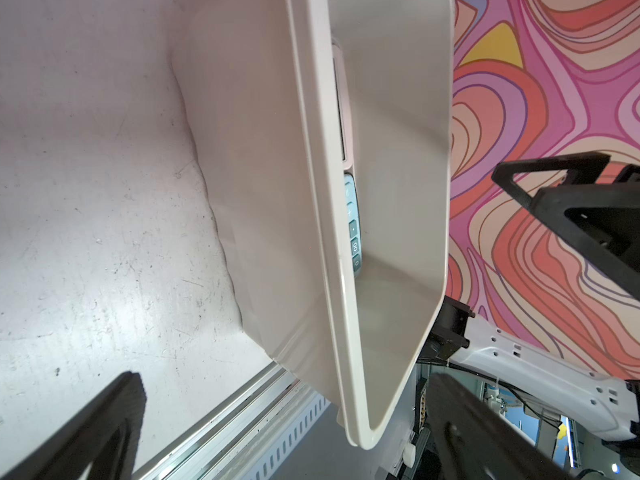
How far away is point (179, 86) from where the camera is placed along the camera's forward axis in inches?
7.57

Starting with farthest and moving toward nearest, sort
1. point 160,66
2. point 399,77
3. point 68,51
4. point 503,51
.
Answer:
point 503,51
point 399,77
point 160,66
point 68,51

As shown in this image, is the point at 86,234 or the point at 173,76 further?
the point at 173,76

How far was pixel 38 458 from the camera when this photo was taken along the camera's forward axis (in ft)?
0.19

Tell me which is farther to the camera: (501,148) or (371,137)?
(501,148)

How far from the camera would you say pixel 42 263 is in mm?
143

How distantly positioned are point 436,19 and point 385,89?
67mm

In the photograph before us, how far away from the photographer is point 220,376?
25.4cm

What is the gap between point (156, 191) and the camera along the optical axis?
7.42 inches

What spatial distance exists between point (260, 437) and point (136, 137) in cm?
30.9

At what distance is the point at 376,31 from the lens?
270mm

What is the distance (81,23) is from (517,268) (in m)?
0.78

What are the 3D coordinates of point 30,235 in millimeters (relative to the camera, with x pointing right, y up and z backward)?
(-160, 3, -138)

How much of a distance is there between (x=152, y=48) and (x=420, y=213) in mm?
280

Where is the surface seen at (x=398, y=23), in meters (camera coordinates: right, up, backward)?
(0.072, 0.189, -0.256)

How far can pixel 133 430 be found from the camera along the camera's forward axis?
0.08 meters

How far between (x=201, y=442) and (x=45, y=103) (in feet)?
0.89

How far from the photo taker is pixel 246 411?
287 mm

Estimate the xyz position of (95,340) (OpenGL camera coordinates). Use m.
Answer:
(-0.148, -0.061, -0.168)

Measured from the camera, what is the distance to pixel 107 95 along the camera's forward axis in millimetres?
158

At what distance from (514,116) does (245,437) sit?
27.74 inches

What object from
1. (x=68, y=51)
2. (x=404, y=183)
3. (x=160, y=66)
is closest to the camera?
(x=68, y=51)

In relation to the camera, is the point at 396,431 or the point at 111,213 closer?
the point at 111,213
